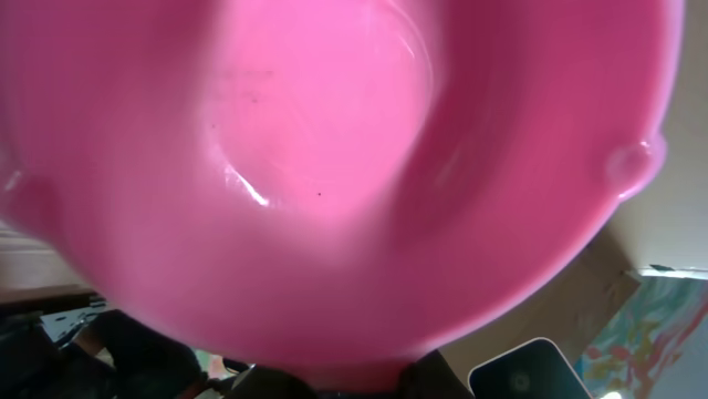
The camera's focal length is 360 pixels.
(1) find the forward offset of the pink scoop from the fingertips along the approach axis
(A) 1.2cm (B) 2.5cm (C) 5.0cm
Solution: (A) 1.2cm
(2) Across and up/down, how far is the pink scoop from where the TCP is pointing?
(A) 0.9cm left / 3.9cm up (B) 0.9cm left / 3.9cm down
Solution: (A) 0.9cm left / 3.9cm up
